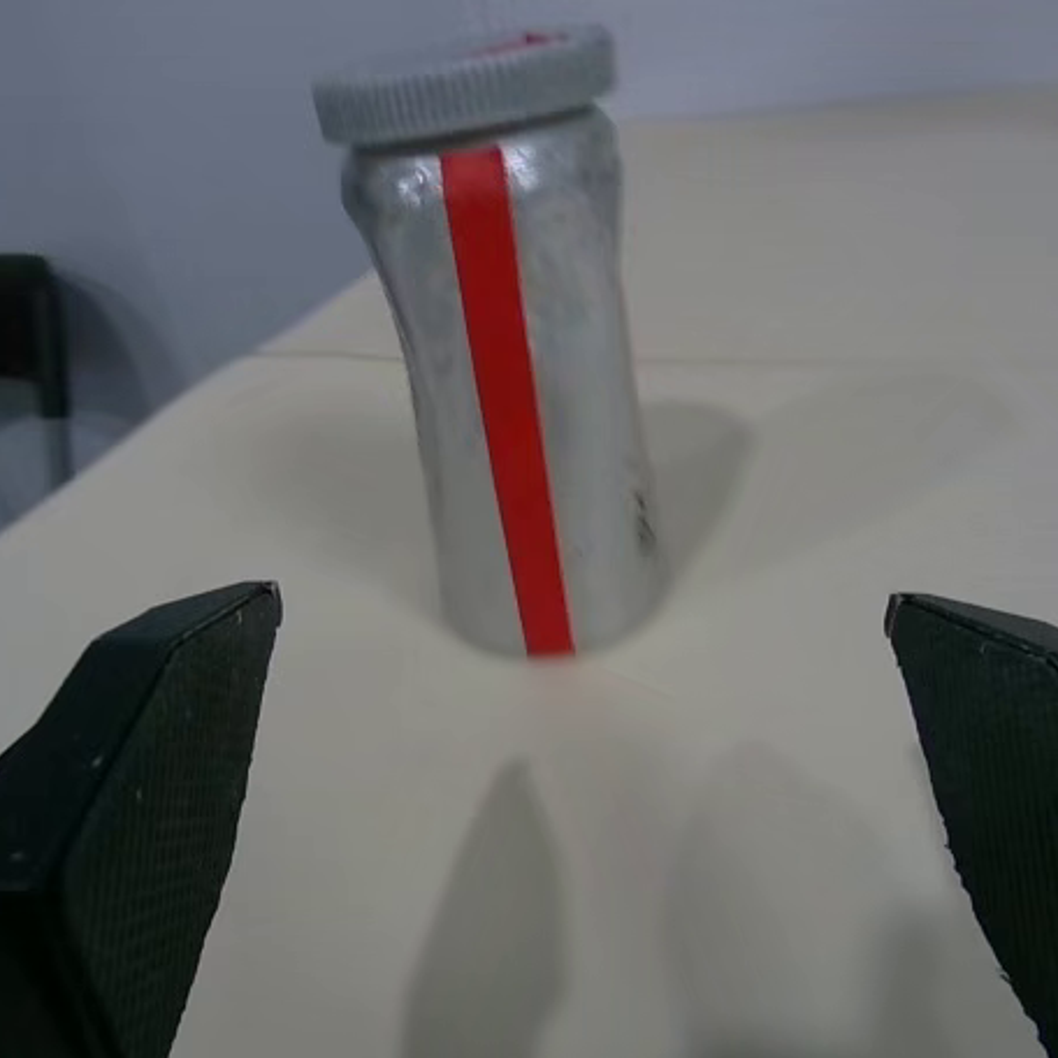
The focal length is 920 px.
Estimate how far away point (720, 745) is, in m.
0.176
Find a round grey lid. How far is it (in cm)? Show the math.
Location: (523, 75)
Endpoints: (317, 116), (611, 57)
Size in the image = sqrt((611 - 317)^2 + (116 - 57)^2) = 300 px
Real size: about 5.3 cm
Distance = focal length * real size / size in the image = 920 * 5.3 / 300 = 16.3 cm
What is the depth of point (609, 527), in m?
0.208
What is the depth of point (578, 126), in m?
0.167
